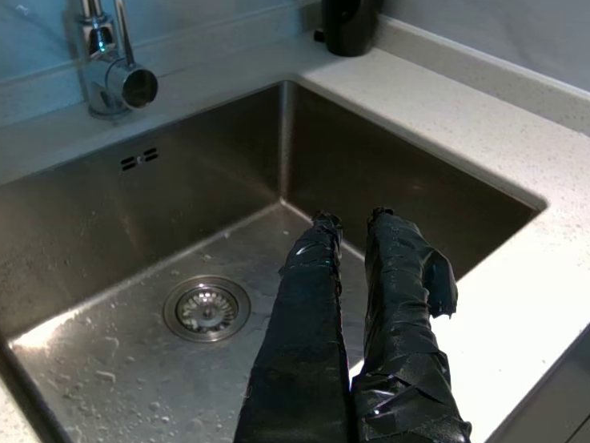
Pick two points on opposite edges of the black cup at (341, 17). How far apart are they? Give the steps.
Physical size ≈ 8.1 cm
Edges: (321, 14), (378, 23)
Size in pixels = √((378 − 321)² + (23 − 14)²) = 58 px
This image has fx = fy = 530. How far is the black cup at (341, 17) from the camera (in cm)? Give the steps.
Distance from the camera = focal length × physical size / size in pixels = 530 × 8.1 / 58 = 74.0 cm
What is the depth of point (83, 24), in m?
0.543
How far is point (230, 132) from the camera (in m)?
0.706
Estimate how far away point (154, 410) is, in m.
0.574
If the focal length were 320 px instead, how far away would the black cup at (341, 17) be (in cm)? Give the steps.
Distance from the camera = focal length × physical size / size in pixels = 320 × 8.1 / 58 = 44.7 cm
